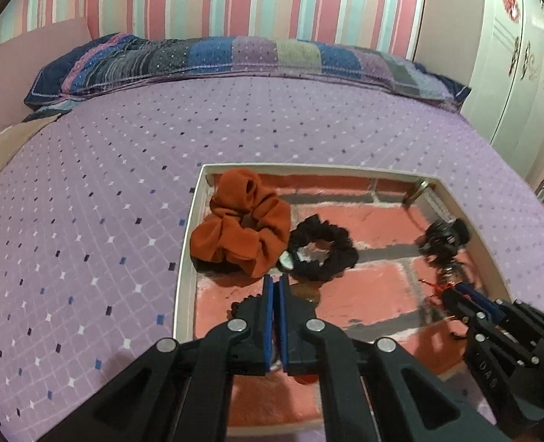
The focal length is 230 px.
Need to know the nearer one: the spot at 170,303 or the spot at 226,350.
(1) the spot at 226,350
(2) the spot at 170,303
(1)
How far off is the spot at 199,385 from whoever took this picture?
(1) 0.9 inches
(2) 1.8 inches
(3) 3.6 inches
(4) 0.4 inches
(2)
Straight-line distance, the spot at 112,347 to the spot at 226,350?
(1) 5.8 inches
(2) 8.8 inches
(1)
How far away does the spot at 104,129 sit from the point where this was shot?
(1) 32.5 inches
(2) 68.3 inches
(3) 15.5 inches
(4) 143.5 inches
(3)
From the spot at 104,129, how far is the spot at 315,146?
(1) 25.6 inches
(2) 13.0 inches
(3) 9.2 inches
(4) 18.2 inches
(4)
how far is the spot at 398,53 from the spot at 199,385 in real life
(1) 10.0 inches
(2) 71.1 inches
(3) 36.9 inches
(4) 19.2 inches
(2)
If I'm looking through this camera, how far away is the spot at 315,146?
(1) 13.7 inches
(2) 23.7 inches
(3) 41.0 inches
(4) 71.1 inches
(1)
I need to know: is the spot at 398,53 nearer the camera than the spot at 112,347 is?
(1) No
(2) Yes
(1)
